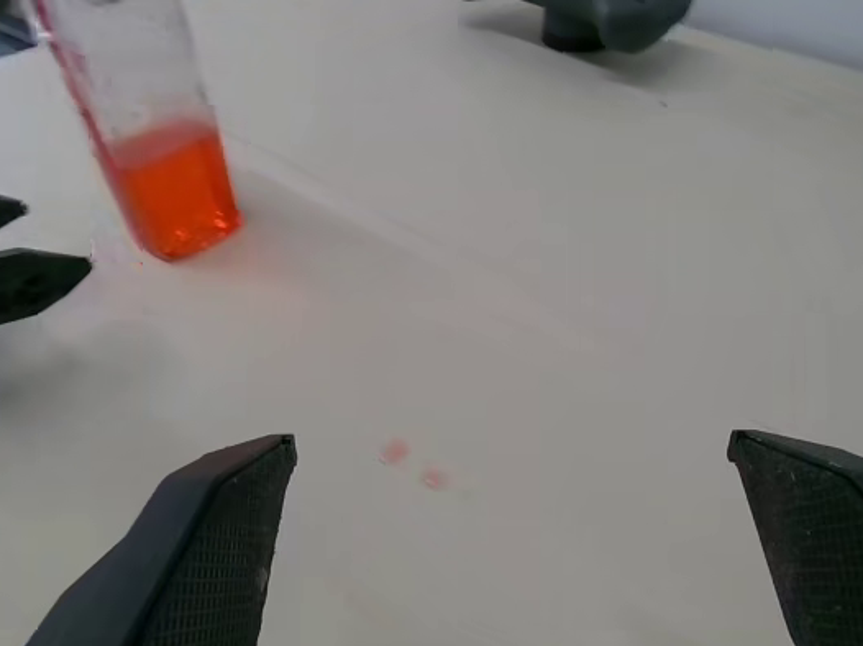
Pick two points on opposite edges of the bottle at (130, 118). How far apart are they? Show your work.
Real size: about 5.7 cm
Edges: (90, 137), (201, 87)
Size in pixels = sqrt((201 - 90)^2 + (137 - 87)^2) = 122 px
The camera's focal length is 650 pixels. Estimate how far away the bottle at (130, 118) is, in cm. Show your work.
Distance = focal length * real size / size in pixels = 650 * 5.7 / 122 = 30.4 cm
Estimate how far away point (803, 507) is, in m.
0.083
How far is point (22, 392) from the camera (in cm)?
27.8
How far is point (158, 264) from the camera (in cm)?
34.7
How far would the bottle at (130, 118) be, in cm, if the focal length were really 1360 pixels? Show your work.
Distance = focal length * real size / size in pixels = 1360 * 5.7 / 122 = 63.5 cm
